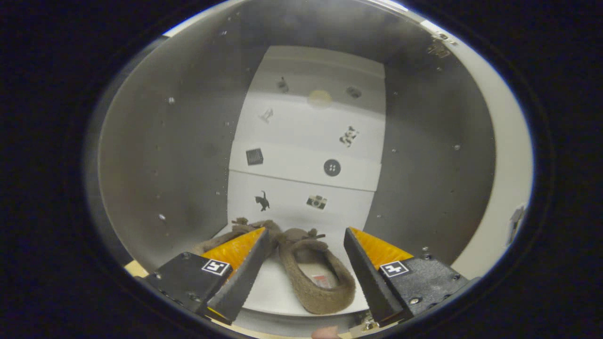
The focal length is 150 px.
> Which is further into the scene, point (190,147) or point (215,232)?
The farther one is point (215,232).
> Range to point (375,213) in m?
Around 0.303 m.
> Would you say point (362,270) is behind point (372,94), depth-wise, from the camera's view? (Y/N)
N
